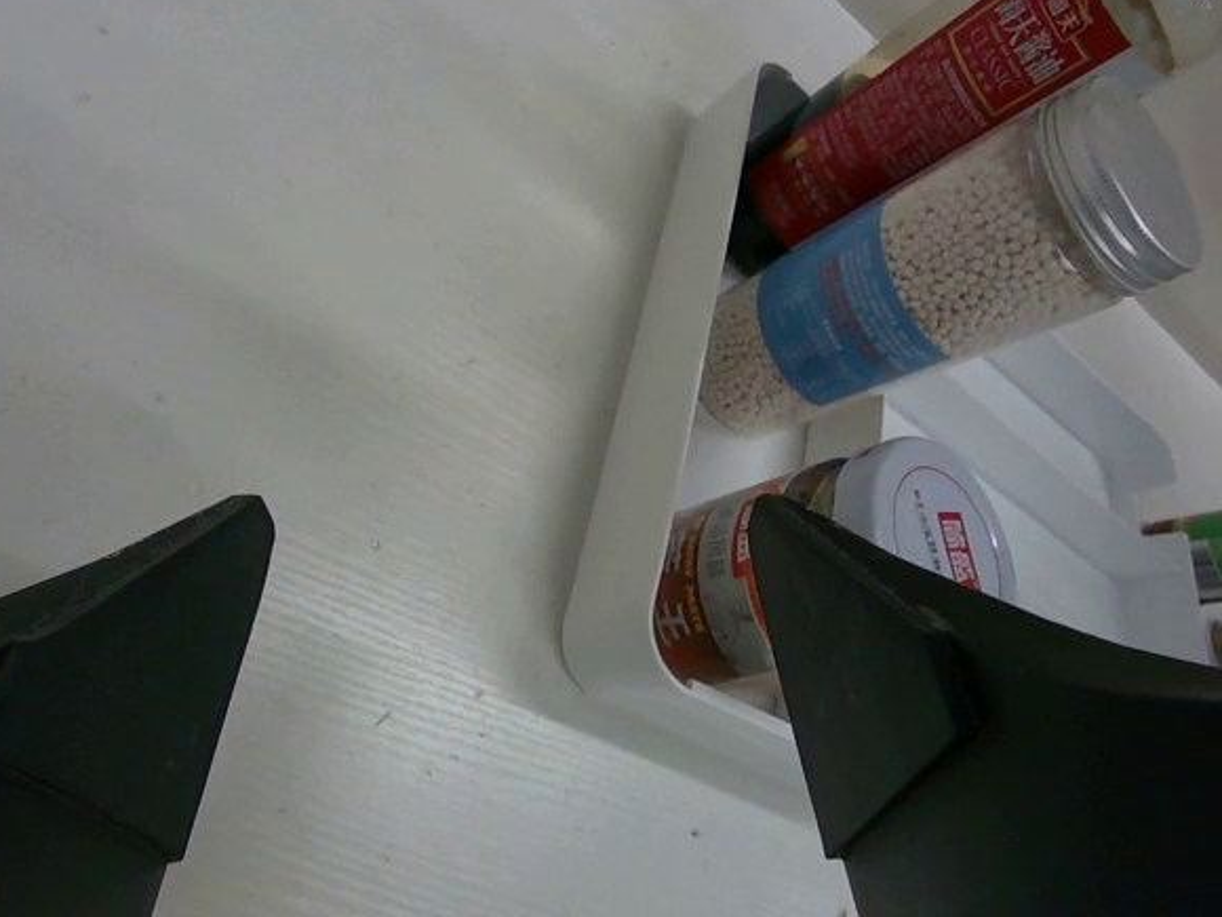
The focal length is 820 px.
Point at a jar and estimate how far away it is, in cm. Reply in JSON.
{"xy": [1060, 216], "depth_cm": 20.8}
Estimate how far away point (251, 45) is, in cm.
25.5
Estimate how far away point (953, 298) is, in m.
0.234
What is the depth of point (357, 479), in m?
0.229
